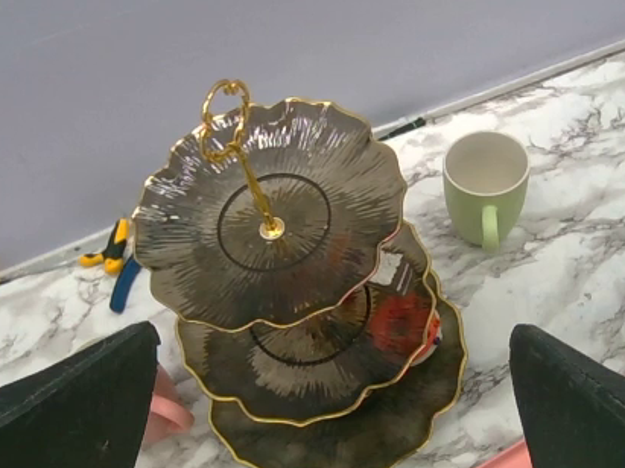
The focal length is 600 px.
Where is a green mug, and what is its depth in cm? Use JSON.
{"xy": [484, 166], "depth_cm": 59.8}
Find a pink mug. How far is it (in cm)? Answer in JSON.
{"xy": [169, 417], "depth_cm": 48.5}
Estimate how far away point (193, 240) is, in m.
0.380
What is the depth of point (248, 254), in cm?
37.9
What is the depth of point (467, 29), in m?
0.686
